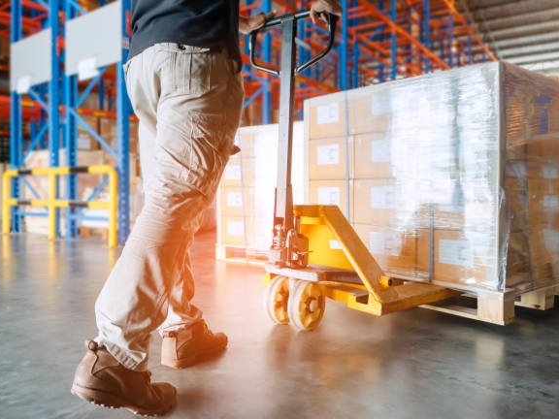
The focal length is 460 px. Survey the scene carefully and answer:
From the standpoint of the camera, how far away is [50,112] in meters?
7.06

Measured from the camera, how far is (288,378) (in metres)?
1.68

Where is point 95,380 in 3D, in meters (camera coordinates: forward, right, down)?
(1.27, -0.51, 0.48)

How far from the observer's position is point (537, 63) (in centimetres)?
1871

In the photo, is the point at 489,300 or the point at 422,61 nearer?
the point at 489,300

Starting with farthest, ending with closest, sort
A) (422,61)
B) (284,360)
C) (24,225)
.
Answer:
(422,61) > (24,225) > (284,360)

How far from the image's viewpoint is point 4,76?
12839 mm

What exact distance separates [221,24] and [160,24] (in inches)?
7.7

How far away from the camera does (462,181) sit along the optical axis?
2.36 meters

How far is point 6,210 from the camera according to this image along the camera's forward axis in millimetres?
7482

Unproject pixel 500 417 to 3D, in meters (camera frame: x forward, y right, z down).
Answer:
(1.39, 0.67, 0.64)

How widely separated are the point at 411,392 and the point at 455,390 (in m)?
0.16

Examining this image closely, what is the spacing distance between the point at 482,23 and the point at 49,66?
15210 millimetres

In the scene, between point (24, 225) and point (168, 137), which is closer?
point (168, 137)

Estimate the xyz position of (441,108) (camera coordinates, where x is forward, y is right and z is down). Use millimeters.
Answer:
(2438, 866, -543)

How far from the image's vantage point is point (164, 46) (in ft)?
4.75

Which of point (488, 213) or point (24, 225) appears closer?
point (488, 213)

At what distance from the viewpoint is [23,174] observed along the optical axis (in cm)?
719

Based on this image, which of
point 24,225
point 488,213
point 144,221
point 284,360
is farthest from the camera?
point 24,225

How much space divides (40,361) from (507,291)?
6.96 ft

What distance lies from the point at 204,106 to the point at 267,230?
259 centimetres

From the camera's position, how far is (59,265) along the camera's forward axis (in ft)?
13.8

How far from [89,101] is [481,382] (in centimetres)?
1405
